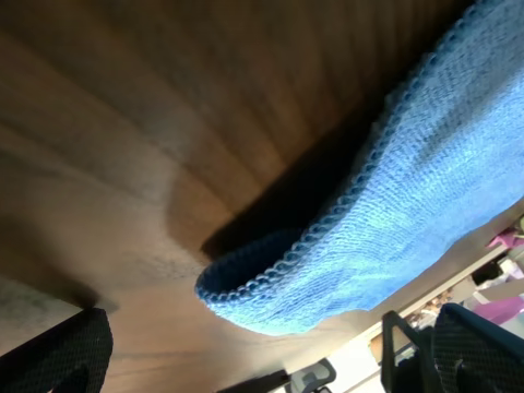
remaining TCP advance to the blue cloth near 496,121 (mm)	53
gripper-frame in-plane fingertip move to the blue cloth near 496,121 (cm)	8.3 to the right; 4.1 up
